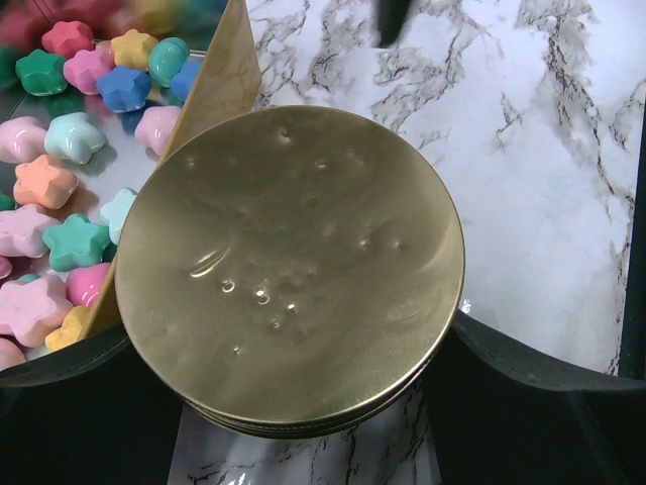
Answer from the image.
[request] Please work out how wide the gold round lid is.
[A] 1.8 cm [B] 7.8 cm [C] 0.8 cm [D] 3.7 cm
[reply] [B] 7.8 cm
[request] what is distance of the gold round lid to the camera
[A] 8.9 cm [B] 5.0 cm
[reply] [A] 8.9 cm
